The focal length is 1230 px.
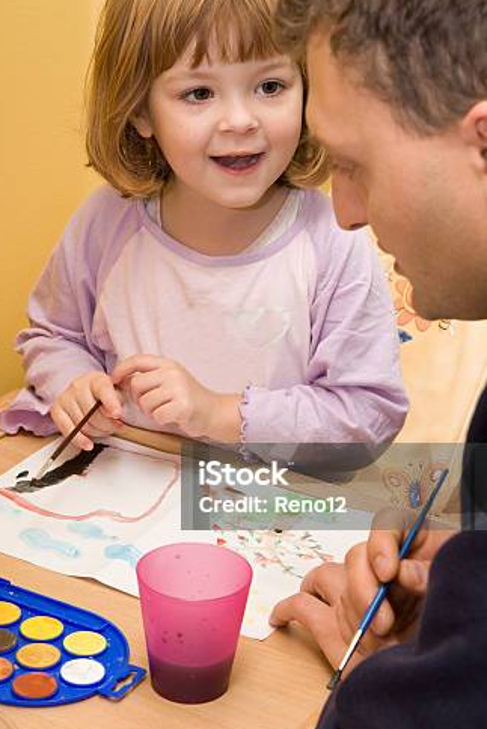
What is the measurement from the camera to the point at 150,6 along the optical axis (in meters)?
1.34

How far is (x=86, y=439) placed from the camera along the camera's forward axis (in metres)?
1.33

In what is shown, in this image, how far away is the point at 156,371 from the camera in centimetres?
135

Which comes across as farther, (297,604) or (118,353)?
(118,353)

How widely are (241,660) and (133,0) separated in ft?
2.42

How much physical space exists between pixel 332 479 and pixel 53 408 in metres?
0.32

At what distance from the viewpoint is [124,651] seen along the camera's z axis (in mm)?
1017

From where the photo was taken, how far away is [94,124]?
1.51 meters

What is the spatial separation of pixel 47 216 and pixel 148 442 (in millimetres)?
622

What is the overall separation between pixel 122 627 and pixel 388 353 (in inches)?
21.4

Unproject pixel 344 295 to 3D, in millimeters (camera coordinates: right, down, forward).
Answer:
(121, -82, 1480)

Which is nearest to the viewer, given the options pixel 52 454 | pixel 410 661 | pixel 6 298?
pixel 410 661

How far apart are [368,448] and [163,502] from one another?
0.98 ft

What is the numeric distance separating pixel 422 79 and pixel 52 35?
3.53 feet

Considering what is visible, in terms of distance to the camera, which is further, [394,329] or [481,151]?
[394,329]

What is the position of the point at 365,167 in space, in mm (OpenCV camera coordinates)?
(91, -146, 911)

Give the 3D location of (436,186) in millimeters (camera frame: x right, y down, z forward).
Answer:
(134, -124, 855)

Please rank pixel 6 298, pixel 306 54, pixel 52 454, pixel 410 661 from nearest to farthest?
pixel 410 661, pixel 306 54, pixel 52 454, pixel 6 298

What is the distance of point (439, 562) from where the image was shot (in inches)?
28.9

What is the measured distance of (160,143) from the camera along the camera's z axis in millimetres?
1444

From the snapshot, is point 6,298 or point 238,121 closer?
point 238,121

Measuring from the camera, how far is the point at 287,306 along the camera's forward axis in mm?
1498

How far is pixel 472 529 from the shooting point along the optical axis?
0.72 meters
